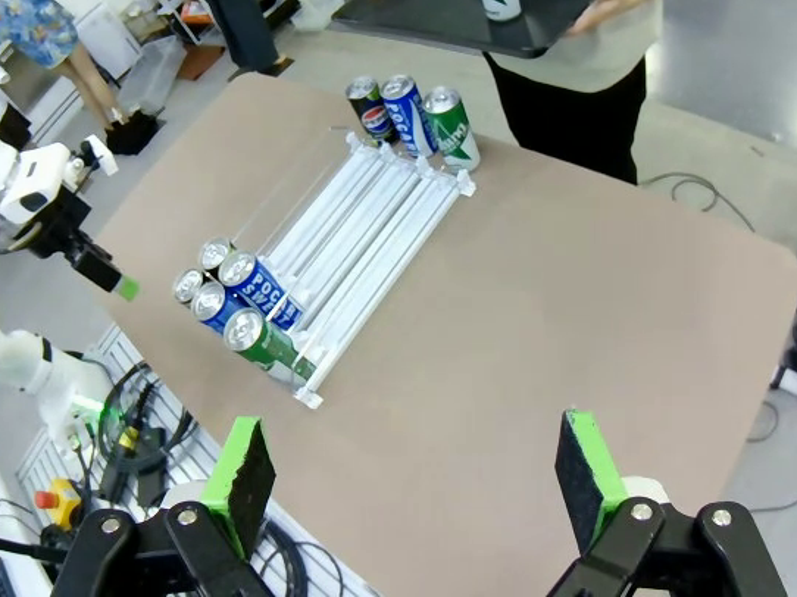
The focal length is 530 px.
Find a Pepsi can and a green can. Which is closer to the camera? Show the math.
Pepsi can: pixel (400, 93), depth ≈ 71.7 cm
Green can: pixel (250, 335), depth ≈ 56.1 cm
Comparison: 56.1 < 71.7
Closer: green can
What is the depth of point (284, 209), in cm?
85.6
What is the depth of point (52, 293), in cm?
243.5
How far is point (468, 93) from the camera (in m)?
2.17
